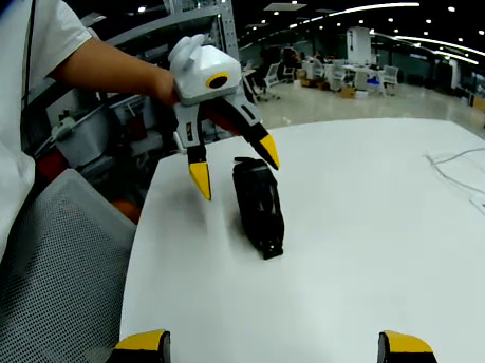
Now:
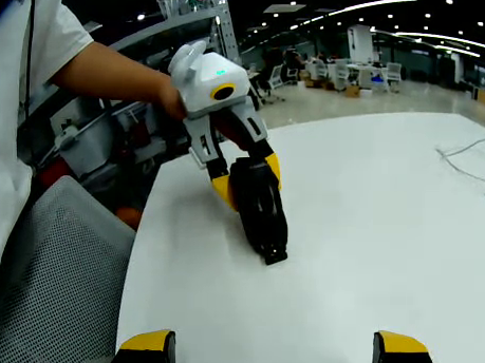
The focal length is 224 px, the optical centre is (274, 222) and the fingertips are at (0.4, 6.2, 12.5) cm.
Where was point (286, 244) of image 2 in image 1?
[282, 241]
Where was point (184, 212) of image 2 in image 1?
[183, 208]
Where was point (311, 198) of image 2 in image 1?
[306, 200]
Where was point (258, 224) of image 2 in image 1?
[257, 221]
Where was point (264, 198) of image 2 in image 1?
[265, 200]
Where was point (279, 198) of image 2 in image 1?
[278, 199]
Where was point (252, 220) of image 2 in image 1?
[251, 217]
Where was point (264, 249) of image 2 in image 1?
[263, 245]
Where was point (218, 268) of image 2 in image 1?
[215, 265]
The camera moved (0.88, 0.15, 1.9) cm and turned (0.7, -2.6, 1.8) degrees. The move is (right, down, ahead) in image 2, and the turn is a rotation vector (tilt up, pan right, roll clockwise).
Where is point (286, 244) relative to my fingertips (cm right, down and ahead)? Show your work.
Match in image 1: (282, 241)
Lens distortion: small
With the camera's turn undone = (282, 241) rotated by (-0.7, 2.6, -1.8) degrees = (293, 243)
Parallax in x = 293 - 286 = 7 px, too small to triangulate
Depth by eye: about 23.6 cm
Right of the camera = (x - centre x) * depth / focal length = (286 - 274) * 23.6 / 224 = 1.3 cm
Down from the camera = (y - centre y) * depth / focal length = (244 - 222) * 23.6 / 224 = 2.3 cm
From the fingertips = (right, down, depth) - fingertips = (1.3, 2.3, 23.6) - (0.4, 6.2, 12.5) = (0.9, -3.9, 11.1) cm
If I closed now, would that point be between the fingertips? no
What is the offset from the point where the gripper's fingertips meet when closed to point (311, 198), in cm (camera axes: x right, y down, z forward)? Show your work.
Match in image 1: (306, 200)
Lens distortion: small
With the camera's turn undone = (306, 200) rotated by (-0.7, 2.6, -1.8) degrees = (316, 201)
Parallax in x = 316 - 311 = 5 px, too small to triangulate
Depth by eye: about 30.1 cm
Right of the camera = (x - centre x) * depth / focal length = (311 - 274) * 30.1 / 224 = 5.0 cm
Down from the camera = (y - centre y) * depth / focal length = (198 - 222) * 30.1 / 224 = -3.2 cm
From the fingertips = (right, down, depth) - fingertips = (5.0, -3.2, 30.1) - (0.4, 6.2, 12.5) = (4.6, -9.4, 17.6) cm
If I closed now, would that point be between the fingertips? no
